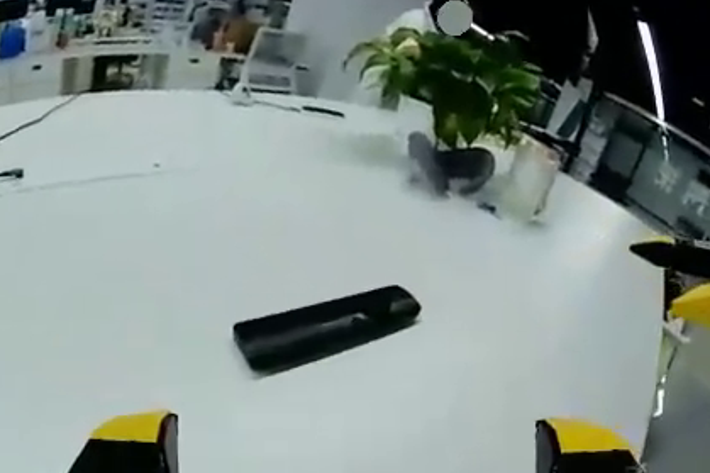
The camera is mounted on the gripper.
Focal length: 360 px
Judging by the image, how wide do you think the remote control is, in mm? 41
Distance between the smooth white table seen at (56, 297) and the remote control seen at (326, 328) please
Answer in mm. 213
Please compute the straight-line distance between the pale jar seen at (527, 180) and the leafy green potted plant seen at (466, 97). Answer in mm. 186
